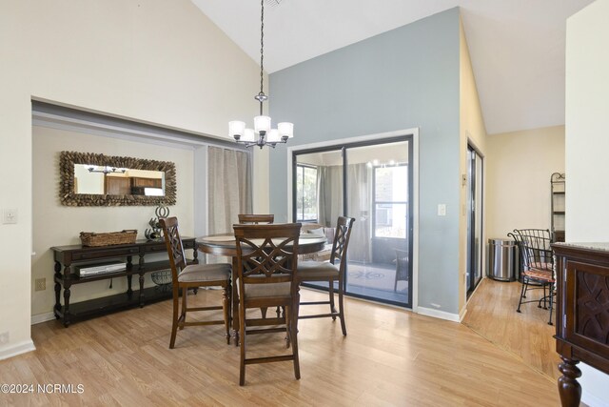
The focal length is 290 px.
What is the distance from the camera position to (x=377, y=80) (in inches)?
144

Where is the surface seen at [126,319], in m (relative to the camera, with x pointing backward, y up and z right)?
(-3.15, -1.25, -1.93)

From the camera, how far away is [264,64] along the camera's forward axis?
4.66 metres

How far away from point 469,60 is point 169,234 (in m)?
3.98

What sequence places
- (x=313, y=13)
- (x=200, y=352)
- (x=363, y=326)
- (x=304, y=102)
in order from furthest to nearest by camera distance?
(x=304, y=102)
(x=313, y=13)
(x=363, y=326)
(x=200, y=352)

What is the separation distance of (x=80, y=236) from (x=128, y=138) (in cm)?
134

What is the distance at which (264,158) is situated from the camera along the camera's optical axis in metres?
4.82

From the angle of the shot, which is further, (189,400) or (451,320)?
(451,320)

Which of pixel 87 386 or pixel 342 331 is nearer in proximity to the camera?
pixel 87 386

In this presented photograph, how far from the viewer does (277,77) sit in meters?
4.75

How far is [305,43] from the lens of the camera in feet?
13.4

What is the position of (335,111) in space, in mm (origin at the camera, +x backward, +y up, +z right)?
(-4039, 1266, 429)

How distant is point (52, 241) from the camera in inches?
127

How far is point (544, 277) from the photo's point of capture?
10.5 ft

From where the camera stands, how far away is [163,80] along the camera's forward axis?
3518mm

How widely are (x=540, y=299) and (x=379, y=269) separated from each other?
6.41 ft

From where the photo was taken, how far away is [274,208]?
4789 millimetres

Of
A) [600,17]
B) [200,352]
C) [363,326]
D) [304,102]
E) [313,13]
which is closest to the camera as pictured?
[600,17]

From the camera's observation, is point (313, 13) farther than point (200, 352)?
Yes

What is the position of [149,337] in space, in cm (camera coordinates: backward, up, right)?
(-272, -125, -144)

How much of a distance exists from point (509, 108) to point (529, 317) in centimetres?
303

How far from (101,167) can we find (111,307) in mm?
1650

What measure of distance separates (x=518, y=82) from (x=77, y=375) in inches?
222
